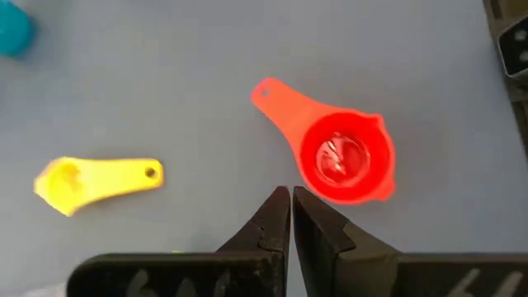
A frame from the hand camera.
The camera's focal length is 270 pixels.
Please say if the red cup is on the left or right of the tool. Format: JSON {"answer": "right"}
